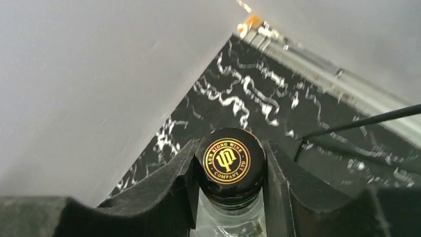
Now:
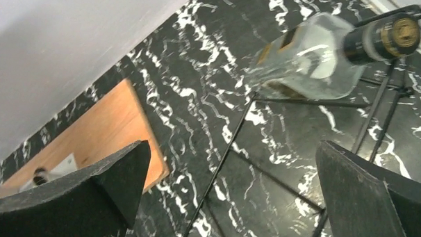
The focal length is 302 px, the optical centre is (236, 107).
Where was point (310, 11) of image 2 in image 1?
[270, 108]
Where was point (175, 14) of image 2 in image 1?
[155, 137]
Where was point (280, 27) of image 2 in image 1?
[244, 130]
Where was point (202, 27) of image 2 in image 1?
[177, 145]
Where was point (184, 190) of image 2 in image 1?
out of view
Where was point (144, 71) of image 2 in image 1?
hidden
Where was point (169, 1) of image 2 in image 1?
[147, 125]
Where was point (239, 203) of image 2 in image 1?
out of view
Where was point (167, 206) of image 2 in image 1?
out of view
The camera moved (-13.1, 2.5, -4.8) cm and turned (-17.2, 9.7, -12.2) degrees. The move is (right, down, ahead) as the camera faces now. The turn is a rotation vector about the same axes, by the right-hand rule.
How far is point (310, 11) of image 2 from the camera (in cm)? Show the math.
In image 1: (270, 108)
Lens distortion: small
With the camera's turn undone = (270, 108) rotated by (17.2, -9.7, 12.2) degrees = (228, 17)
Disparity in x = 228 - 310 = -82 px
Pixels from centre = 228 - 236 = -8 px
Depth = (focal length × move right - pixels from centre × move ahead) / disparity = (302 × (-13.1) - (-8) × (-4.8)) / (-82) = (-3956.2 - 38.4) / (-82) = -3994.6 / (-82) = 48.7 cm
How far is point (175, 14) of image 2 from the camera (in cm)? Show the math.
In image 1: (155, 137)
Lens distortion: small
With the camera's turn undone = (155, 137) rotated by (17.2, -9.7, 12.2) degrees = (99, 19)
Disparity in x = 99 - 175 = -76 px
Pixels from centre = 99 - 236 = -137 px
Depth = (focal length × move right - pixels from centre × move ahead) / disparity = (302 × (-13.1) - (-137) × (-4.8)) / (-76) = (-3956.2 - 657.6) / (-76) = -4613.8 / (-76) = 60.7 cm
